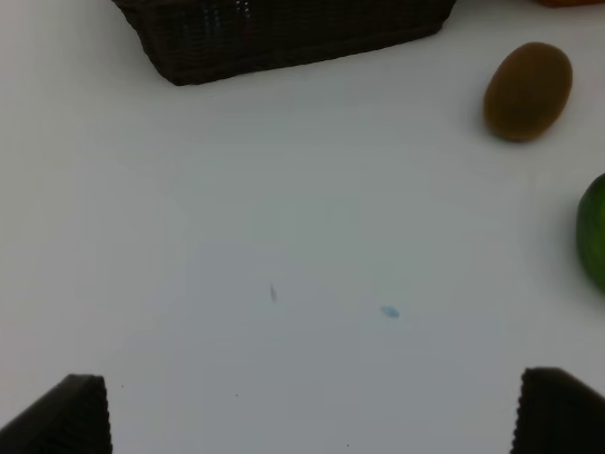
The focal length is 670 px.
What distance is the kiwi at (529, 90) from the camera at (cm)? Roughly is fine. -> 47 centimeters
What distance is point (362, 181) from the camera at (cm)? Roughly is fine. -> 47 centimeters
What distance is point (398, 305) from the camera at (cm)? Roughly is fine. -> 41 centimeters
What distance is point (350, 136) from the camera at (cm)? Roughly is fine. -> 50 centimeters
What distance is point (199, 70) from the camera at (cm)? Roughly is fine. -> 51 centimeters
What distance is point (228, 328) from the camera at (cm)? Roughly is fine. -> 40 centimeters
